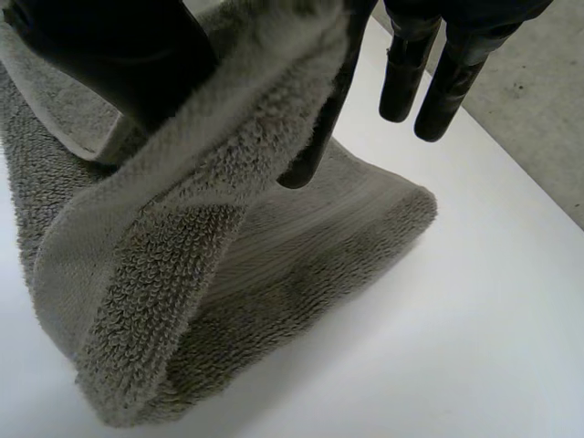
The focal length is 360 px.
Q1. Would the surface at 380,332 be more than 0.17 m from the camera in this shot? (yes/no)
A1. yes

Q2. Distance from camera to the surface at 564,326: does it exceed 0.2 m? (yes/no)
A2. yes

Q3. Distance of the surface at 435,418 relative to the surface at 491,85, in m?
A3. 0.510 m

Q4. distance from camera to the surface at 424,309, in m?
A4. 0.362 m

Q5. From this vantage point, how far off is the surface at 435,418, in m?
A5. 0.311 m

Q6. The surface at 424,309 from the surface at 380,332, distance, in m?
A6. 0.061 m

